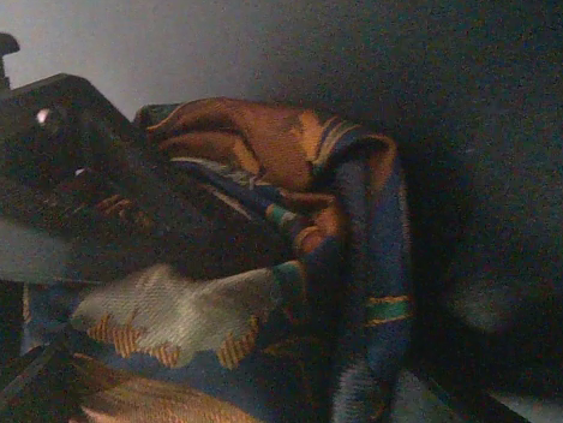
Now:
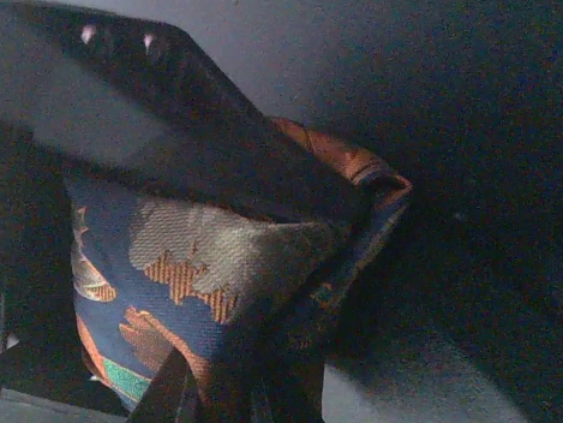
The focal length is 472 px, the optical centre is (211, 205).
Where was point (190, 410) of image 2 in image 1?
on the gripper
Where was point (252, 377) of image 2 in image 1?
on the gripper
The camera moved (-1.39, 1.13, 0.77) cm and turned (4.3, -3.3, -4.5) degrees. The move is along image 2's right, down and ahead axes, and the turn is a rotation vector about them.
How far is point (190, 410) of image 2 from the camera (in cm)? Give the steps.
Match in image 1: it moves with the camera, so can't triangulate
Depth by eye ≈ 6.8 cm
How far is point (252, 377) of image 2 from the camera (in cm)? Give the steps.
Match in image 1: it moves with the camera, so can't triangulate
Depth by eye ≈ 7.7 cm
